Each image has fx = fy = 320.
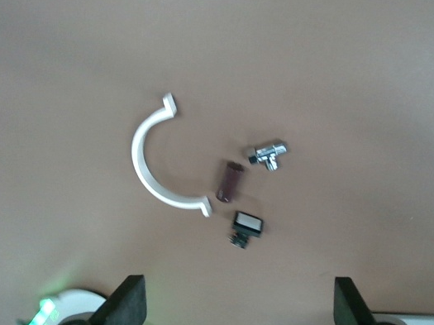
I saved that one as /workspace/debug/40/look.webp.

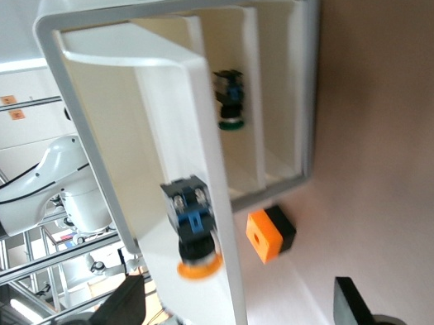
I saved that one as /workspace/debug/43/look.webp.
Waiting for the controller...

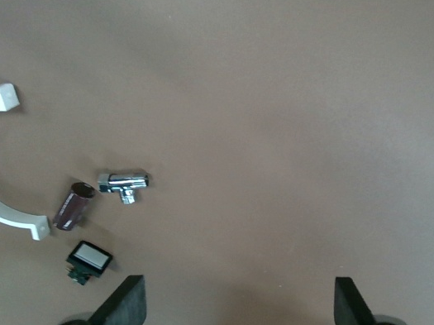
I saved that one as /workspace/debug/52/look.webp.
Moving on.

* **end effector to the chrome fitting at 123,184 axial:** 23 cm
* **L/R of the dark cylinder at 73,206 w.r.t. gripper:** left
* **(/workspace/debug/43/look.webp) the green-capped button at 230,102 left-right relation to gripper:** left
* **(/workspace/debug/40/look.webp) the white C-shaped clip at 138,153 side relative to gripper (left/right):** left
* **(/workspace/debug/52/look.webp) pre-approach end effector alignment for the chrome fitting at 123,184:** left: 16 cm, up: 3 cm
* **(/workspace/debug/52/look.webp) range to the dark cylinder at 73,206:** 40 cm
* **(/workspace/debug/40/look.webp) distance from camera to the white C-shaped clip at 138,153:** 50 cm
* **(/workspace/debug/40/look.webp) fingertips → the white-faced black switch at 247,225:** 36 cm
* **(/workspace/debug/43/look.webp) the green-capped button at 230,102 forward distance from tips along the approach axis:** 28 cm
